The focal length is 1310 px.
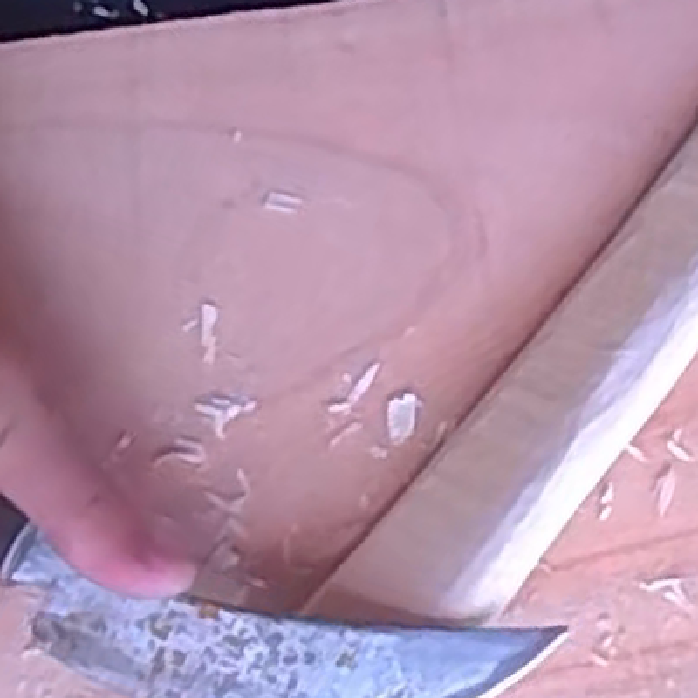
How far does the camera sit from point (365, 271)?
1.127 feet

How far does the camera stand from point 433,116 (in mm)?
358

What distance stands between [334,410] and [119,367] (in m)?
0.057

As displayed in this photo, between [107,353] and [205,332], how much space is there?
2.5 centimetres

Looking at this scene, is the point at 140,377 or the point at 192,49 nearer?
the point at 140,377

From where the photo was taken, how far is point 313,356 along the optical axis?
337mm

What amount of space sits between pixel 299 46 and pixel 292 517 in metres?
0.137

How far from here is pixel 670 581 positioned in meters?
0.308

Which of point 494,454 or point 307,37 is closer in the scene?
point 494,454

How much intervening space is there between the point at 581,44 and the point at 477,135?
0.144 feet

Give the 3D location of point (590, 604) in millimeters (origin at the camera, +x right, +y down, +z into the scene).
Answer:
(56, 58, 308)

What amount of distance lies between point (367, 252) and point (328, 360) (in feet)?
0.102

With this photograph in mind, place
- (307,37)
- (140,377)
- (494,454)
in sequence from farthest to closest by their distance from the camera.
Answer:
(307,37) > (140,377) > (494,454)

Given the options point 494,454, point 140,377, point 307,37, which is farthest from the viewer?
point 307,37

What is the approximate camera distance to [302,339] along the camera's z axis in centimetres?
33.9

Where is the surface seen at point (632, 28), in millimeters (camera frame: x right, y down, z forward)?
(82, -93, 367)

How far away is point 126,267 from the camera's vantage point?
35.2cm

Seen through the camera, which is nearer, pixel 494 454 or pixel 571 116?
pixel 494 454

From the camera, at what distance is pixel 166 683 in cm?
28.3

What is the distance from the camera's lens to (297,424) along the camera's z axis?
331mm

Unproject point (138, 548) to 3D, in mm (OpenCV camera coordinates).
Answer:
(-44, 41, 285)

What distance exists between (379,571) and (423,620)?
0.064 ft

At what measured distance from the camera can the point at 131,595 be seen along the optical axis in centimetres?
28.4
